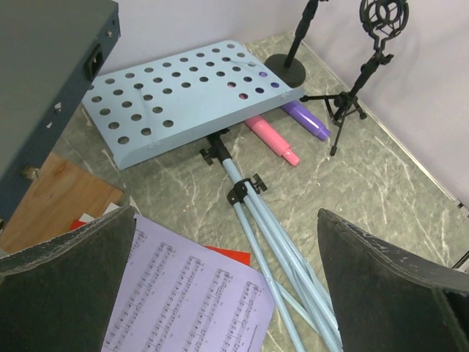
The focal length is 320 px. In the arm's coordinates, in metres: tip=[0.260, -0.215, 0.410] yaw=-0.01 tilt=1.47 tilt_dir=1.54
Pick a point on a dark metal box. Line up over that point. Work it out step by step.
Dark metal box: at (1, 96)
Spot straight below the gripper: (177, 330)
Offset right in the picture ≈ -0.170 m
Offset up in the picture ≈ 0.121 m
Picture right, in the arm's axes = (cos(yaw), sin(yaw)) = (cos(-0.01), sin(-0.01)) = (1.000, -0.010)
Picture up, in the arm's axes = (-sin(yaw), cos(yaw)) = (0.010, 1.000)
Move = offset right × picture right + offset up × picture up = -0.170 × (1.000, -0.010) + 0.121 × (0.010, 1.000) = (-0.169, 0.123) m
New position = tip + move = (0.260, -0.215) + (-0.169, 0.123) = (0.091, -0.092) m
Length of the move = √((-0.169)² + 0.123²) = 0.209 m
Lined up before the move (within 0.02 m)? 0.209 ≥ 0.02, so no
